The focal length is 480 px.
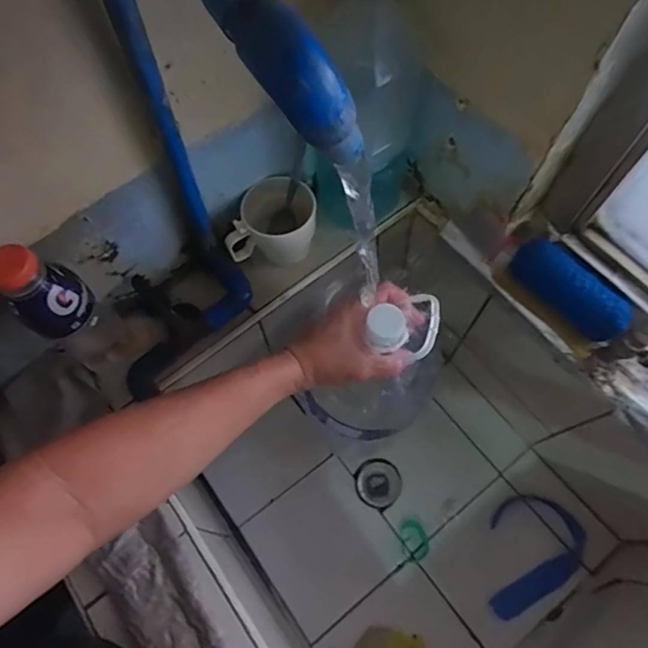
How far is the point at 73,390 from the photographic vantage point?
547mm

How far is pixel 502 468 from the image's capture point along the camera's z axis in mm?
811

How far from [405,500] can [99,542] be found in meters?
0.549

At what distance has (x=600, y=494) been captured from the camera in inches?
29.88

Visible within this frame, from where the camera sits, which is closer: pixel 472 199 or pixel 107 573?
pixel 107 573

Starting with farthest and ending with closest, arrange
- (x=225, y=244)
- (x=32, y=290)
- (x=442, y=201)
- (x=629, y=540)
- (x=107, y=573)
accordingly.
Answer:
(x=629, y=540)
(x=442, y=201)
(x=225, y=244)
(x=107, y=573)
(x=32, y=290)

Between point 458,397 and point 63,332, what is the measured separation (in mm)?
645

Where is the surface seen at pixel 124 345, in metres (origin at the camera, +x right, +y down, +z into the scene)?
(-0.242, 0.026, 0.579)

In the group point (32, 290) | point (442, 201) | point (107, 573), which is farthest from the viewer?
point (442, 201)

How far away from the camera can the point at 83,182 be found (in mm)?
491

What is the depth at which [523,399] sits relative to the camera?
0.739 meters

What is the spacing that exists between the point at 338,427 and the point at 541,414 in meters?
0.332

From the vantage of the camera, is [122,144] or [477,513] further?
[477,513]

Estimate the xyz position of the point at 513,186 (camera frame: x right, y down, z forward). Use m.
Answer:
(0.204, -0.148, 0.514)

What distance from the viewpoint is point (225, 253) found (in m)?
0.580

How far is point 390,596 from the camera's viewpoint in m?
0.741

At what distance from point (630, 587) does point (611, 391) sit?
309 millimetres

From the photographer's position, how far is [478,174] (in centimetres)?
55.2

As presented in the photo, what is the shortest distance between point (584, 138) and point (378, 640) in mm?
693

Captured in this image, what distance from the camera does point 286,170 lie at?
0.580 meters

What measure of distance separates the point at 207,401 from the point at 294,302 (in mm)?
239

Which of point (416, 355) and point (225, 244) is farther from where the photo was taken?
point (225, 244)

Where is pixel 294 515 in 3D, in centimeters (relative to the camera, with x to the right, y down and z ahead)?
(-4.9, 31.8, 79.2)
